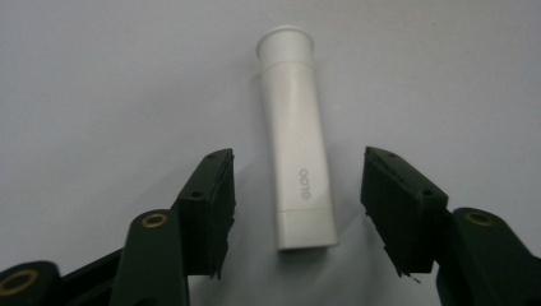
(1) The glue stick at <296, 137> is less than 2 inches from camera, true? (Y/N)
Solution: N
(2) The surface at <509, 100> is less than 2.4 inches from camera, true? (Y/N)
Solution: N
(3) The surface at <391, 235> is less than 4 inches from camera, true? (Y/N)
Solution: Y
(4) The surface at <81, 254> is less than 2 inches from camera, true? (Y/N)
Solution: N
